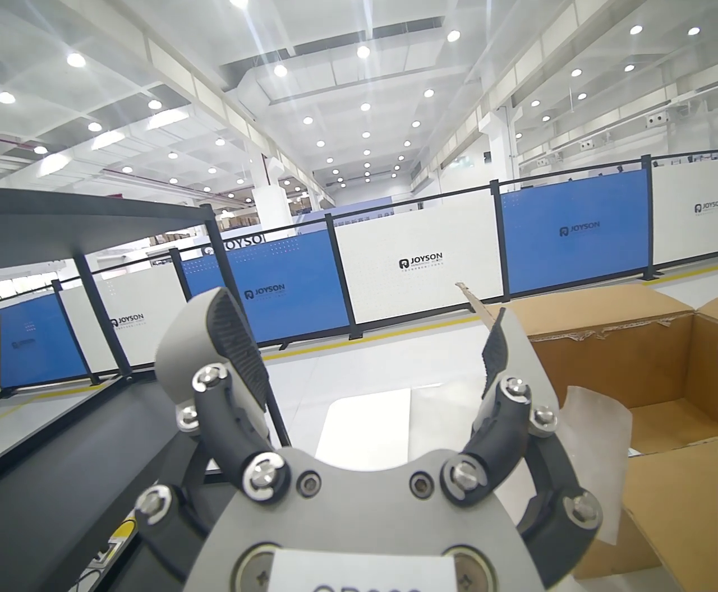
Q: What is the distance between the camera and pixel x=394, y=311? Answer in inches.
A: about 101.2 inches
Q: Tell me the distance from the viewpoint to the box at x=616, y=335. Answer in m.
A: about 0.397 metres
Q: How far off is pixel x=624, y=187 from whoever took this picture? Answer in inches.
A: about 90.1 inches
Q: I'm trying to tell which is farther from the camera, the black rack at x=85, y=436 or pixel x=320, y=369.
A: pixel x=320, y=369
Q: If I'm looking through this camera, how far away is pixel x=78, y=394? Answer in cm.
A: about 243.9 centimetres
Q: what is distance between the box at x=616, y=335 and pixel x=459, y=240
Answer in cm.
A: about 213.4 centimetres
